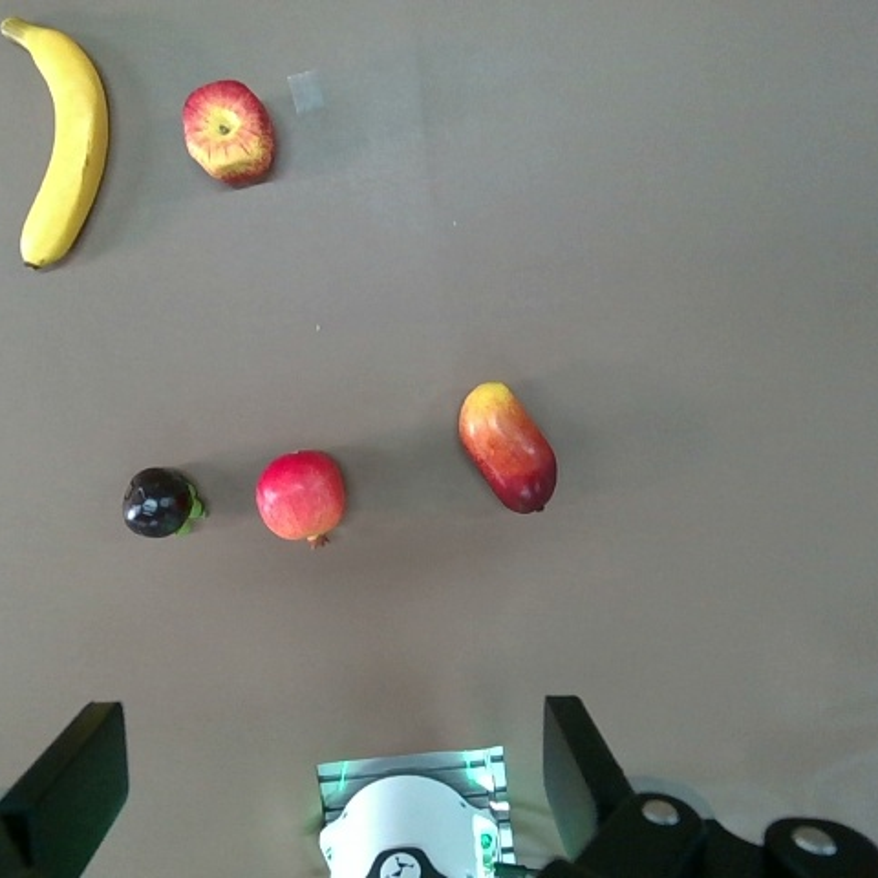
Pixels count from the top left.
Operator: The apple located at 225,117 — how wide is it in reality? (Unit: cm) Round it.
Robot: 7 cm.
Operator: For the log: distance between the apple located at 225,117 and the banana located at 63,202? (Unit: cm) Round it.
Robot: 16 cm.
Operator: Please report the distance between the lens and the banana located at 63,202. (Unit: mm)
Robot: 570 mm.
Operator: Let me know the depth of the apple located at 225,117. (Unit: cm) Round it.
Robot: 53 cm.
